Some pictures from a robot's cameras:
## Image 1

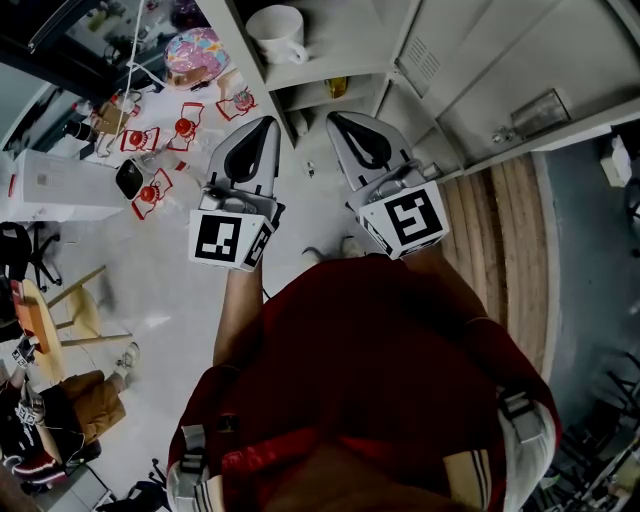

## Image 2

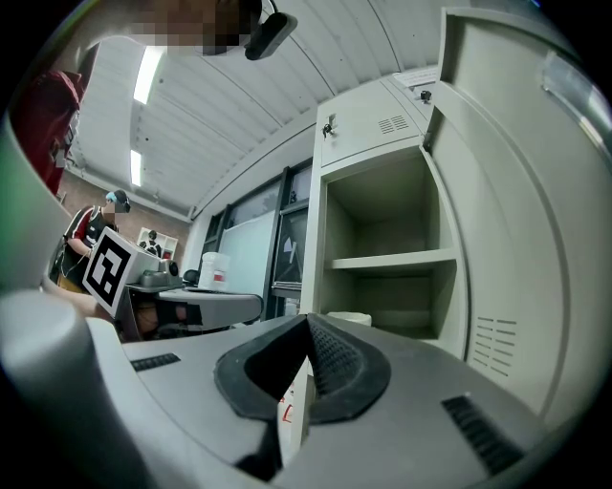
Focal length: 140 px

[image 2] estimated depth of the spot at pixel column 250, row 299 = 0.5 feet
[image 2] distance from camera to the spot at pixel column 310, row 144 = 4.9 feet
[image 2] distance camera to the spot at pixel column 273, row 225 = 5.2 feet
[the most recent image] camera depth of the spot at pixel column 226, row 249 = 7.8 feet
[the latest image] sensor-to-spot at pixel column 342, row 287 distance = 1.5 feet
